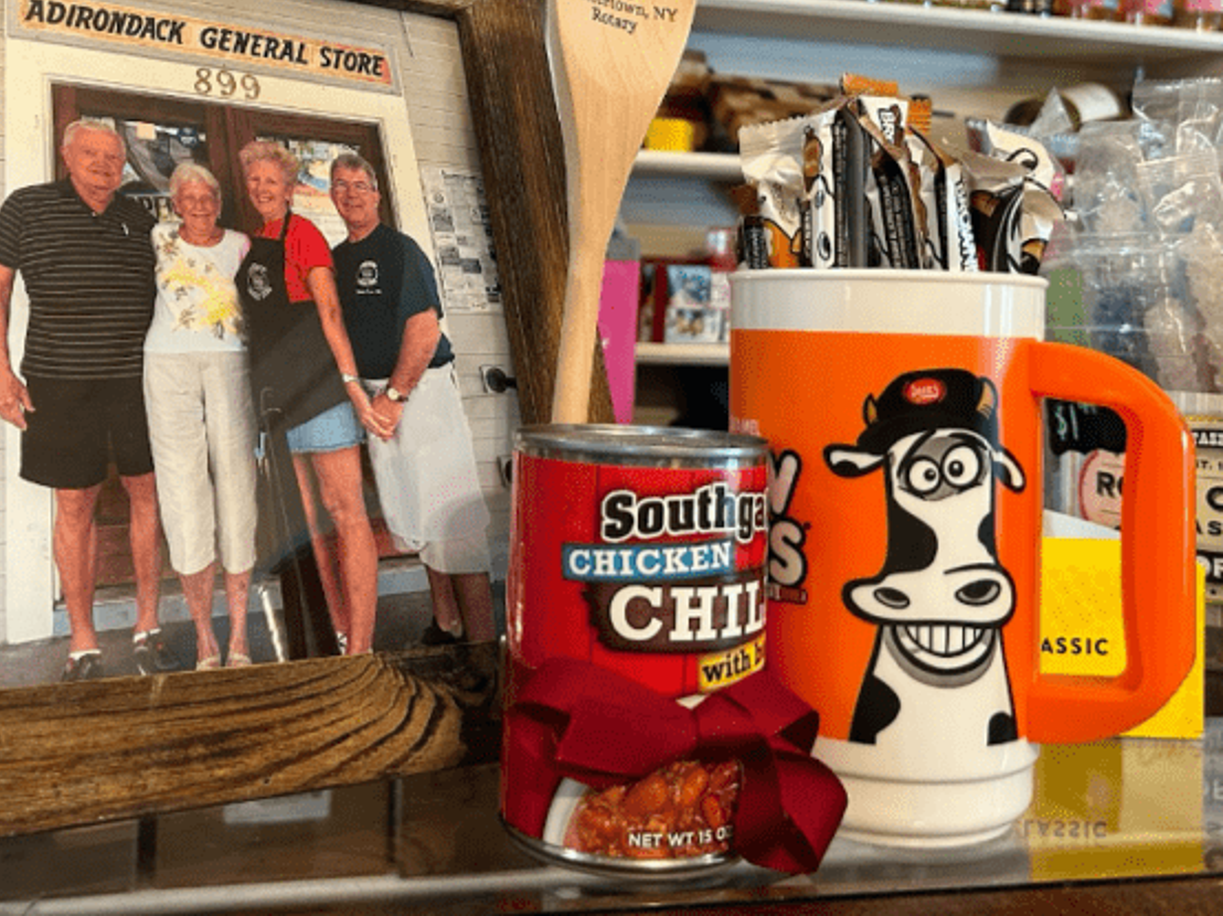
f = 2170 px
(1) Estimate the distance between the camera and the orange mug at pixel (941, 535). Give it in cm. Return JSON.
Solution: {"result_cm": 66.9}
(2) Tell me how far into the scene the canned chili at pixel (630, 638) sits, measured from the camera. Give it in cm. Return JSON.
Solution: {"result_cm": 62.0}
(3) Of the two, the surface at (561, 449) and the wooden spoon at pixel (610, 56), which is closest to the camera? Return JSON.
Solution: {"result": "surface at (561, 449)"}
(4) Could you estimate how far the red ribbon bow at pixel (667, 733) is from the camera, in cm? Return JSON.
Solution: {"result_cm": 60.9}
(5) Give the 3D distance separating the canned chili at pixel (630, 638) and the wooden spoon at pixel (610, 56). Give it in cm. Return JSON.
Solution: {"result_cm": 21.3}
